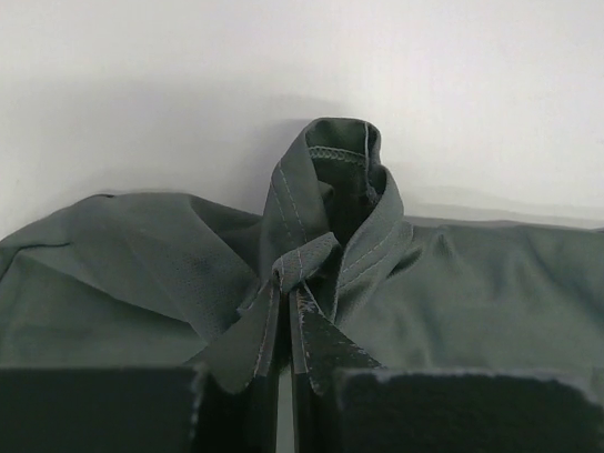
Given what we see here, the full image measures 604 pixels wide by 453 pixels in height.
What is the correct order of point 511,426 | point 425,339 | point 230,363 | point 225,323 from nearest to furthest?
point 511,426
point 230,363
point 225,323
point 425,339

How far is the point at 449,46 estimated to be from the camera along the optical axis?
9.04 inches

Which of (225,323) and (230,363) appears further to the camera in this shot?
(225,323)

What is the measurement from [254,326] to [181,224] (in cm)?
11.5

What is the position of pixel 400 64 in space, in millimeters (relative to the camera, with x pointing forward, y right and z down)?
(227, 50, -83)

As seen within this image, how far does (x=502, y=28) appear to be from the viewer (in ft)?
0.762

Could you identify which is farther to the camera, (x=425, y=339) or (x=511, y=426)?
(x=425, y=339)

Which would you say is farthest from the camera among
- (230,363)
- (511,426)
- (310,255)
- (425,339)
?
(425,339)

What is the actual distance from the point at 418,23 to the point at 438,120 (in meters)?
0.051

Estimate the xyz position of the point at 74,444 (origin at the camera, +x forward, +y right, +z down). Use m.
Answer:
(0.029, -0.016, 0.015)

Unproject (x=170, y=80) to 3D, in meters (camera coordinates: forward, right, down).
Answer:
(0.218, -0.066, -0.073)

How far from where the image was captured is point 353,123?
0.670 ft

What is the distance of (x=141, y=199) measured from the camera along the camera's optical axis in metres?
0.209

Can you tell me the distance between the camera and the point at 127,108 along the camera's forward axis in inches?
8.49

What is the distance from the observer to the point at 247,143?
8.67 inches

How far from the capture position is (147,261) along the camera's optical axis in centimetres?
19.7

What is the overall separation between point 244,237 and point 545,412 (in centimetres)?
17.9

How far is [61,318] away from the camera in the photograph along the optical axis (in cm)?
20.5

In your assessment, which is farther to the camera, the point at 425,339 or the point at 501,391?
the point at 425,339

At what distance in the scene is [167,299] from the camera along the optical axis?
0.200 m

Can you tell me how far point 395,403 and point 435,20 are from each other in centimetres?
24.0

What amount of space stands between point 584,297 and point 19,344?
28.9 cm

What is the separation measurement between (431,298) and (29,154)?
0.215 metres
